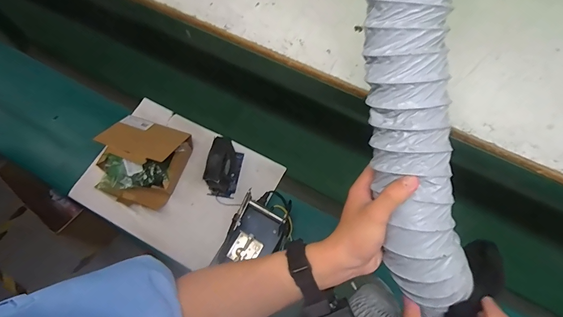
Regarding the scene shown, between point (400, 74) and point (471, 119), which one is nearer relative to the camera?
point (400, 74)

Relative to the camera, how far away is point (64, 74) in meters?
1.294

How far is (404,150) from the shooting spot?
12.72 inches

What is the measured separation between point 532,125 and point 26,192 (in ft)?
6.000

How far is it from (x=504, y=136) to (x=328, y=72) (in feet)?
0.792

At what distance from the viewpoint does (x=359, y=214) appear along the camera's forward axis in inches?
13.82

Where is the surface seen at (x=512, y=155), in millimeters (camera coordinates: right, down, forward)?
(286, -4, 401)

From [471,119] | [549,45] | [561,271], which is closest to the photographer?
[471,119]

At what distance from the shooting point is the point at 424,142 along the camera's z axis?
319mm

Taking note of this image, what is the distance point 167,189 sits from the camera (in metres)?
0.853

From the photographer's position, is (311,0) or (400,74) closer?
(400,74)

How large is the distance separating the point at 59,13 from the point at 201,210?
3.046ft

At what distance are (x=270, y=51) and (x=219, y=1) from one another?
0.423 feet

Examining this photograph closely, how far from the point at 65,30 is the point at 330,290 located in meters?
1.355

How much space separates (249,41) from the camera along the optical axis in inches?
19.20

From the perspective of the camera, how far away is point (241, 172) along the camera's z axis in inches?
36.08

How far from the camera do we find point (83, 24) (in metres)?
1.201

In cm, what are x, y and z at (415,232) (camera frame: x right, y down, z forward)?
(13.7, 7.6, 33.3)

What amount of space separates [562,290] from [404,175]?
0.851 meters

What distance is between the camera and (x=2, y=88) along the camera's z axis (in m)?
1.170

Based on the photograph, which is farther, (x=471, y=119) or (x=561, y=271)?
(x=561, y=271)

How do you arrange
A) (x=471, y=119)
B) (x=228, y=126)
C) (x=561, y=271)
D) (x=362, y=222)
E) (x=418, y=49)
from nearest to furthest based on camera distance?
(x=418, y=49)
(x=362, y=222)
(x=471, y=119)
(x=561, y=271)
(x=228, y=126)

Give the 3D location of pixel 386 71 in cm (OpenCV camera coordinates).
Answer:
(10.1, -8.4, 31.3)
